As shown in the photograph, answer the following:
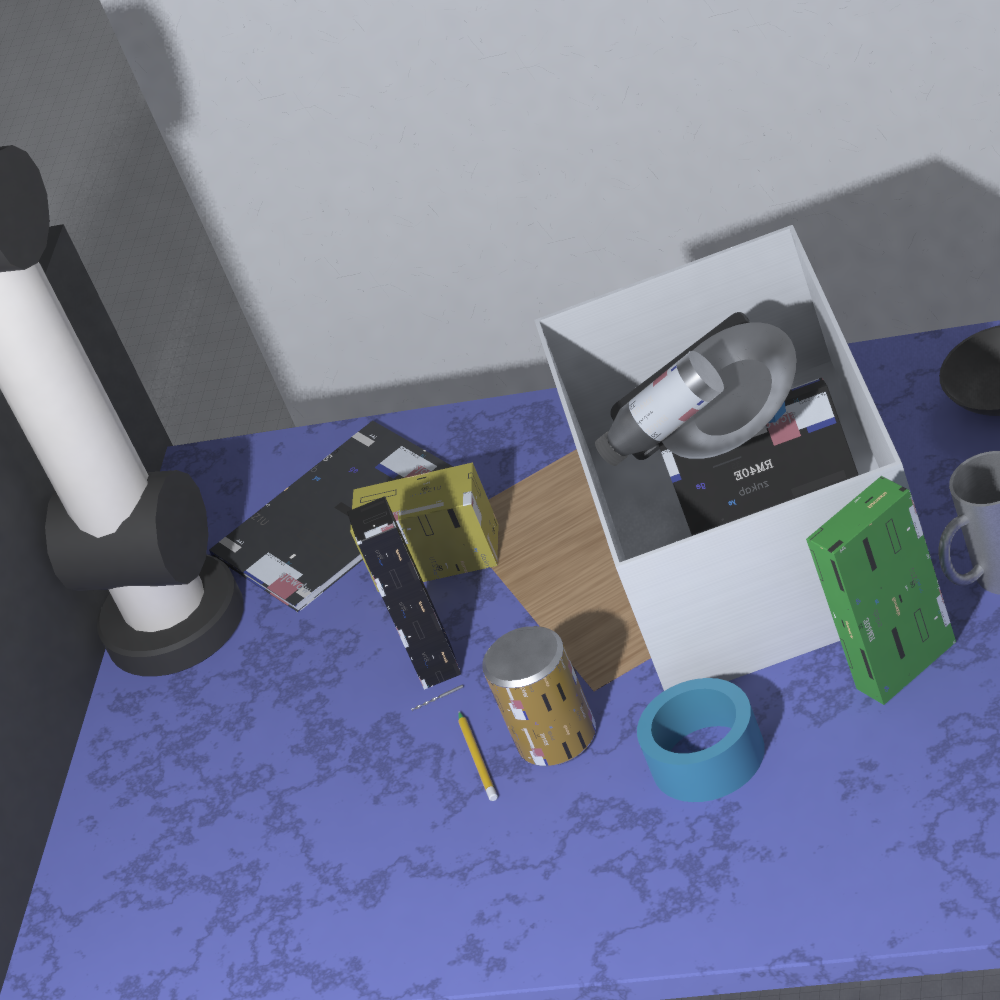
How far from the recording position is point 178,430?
4762 mm

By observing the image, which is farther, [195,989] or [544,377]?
[544,377]

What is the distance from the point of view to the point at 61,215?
5.288m

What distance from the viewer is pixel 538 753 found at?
2906mm

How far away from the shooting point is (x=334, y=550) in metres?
3.220

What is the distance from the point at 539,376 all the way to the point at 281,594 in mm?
667

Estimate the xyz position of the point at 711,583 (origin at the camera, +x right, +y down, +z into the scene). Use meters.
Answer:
(0.184, 0.072, 2.857)

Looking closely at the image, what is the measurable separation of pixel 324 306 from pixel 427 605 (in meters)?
0.824

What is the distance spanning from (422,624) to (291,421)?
172.7 centimetres

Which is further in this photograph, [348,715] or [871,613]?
[348,715]

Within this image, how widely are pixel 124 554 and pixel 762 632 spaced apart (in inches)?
24.25

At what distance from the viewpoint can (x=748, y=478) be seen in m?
3.047

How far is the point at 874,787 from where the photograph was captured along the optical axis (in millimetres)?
2782

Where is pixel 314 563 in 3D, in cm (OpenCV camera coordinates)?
(-18.1, 6.2, 321.4)

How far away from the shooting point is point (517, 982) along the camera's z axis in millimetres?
2743

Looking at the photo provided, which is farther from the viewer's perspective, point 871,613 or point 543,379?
point 543,379

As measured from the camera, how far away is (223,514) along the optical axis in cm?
333.1
